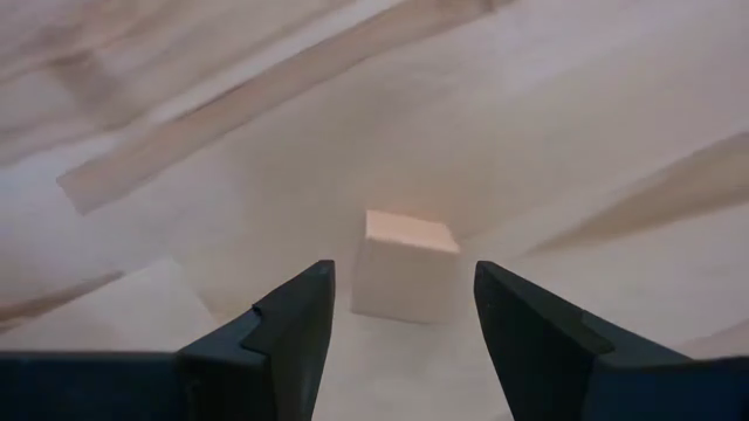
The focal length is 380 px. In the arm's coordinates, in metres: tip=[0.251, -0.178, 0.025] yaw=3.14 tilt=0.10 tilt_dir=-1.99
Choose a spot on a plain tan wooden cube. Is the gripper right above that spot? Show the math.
Plain tan wooden cube: pixel (410, 250)
Spot straight below the gripper: (404, 255)
Error right in the picture ≈ 0.002 m
Error up in the picture ≈ 0.001 m
Picture right, in the arm's axes = (cos(yaw), sin(yaw)) = (cos(3.14), sin(3.14)) = (-1.000, 0.002)
Picture up, in the arm's axes = (-sin(yaw), cos(yaw)) = (-0.002, -1.000)
Move = error right × picture right + error up × picture up = 0.002 × (-1.000, 0.002) + 0.001 × (-0.002, -1.000) = (-0.002, -0.001) m
New position = tip + move = (0.251, -0.178) + (-0.002, -0.001) = (0.249, -0.179) m
Length of the move = √((-0.002)² + (-0.001)²) = 0.002 m
Lined up (within 0.02 m)? 0.002 < 0.02, so yes
